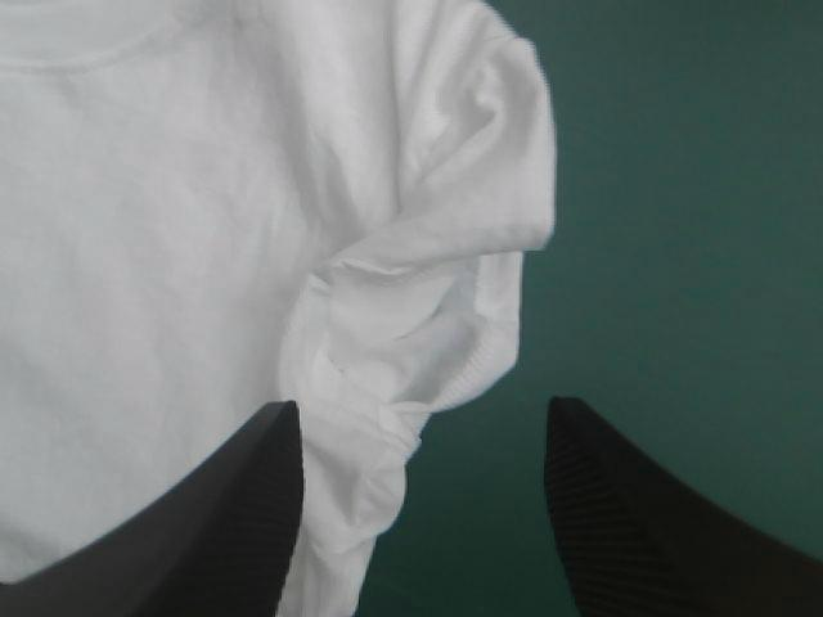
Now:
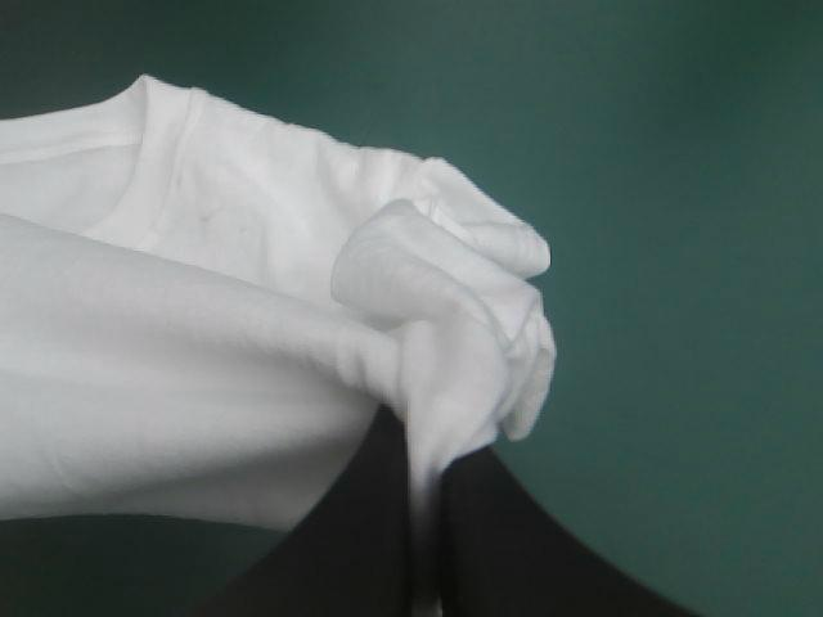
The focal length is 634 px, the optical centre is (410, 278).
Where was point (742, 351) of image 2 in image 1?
[790, 290]
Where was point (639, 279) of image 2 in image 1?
[705, 196]
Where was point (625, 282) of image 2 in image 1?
[689, 197]
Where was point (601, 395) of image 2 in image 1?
[631, 316]
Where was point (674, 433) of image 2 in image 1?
[696, 363]
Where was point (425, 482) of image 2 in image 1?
moved
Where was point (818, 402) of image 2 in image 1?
out of view
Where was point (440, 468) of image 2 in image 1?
moved
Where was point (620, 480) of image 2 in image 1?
[629, 401]
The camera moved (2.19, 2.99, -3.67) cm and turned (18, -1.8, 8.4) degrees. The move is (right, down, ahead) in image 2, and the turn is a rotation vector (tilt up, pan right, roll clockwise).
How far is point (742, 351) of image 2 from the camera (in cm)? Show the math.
In image 1: (790, 290)
Lens distortion: small
Corrected for the turn = (790, 290) rotated by (-18, 1.8, -8.4) degrees = (848, 436)
Disparity in x = 848 - 742 = 106 px
Pixels from centre = 848 - 410 = 438 px
Depth = (focal length × move right - pixels from centre × move ahead) / disparity = (634 × 2.19 - 438 × (-3.67)) / 106 = (1388.46 - (-1607.46)) / 106 = 2995.92 / 106 = 28.3 cm
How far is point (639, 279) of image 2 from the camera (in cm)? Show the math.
In image 1: (705, 196)
Lens distortion: small
Corrected for the turn = (705, 196) rotated by (-18, 1.8, -8.4) degrees = (728, 352)
Disparity in x = 728 - 639 = 89 px
Pixels from centre = 728 - 410 = 318 px
Depth = (focal length × move right - pixels from centre × move ahead) / disparity = (634 × 2.19 - 318 × (-3.67)) / 89 = (1388.46 - (-1167.06)) / 89 = 2555.52 / 89 = 28.7 cm
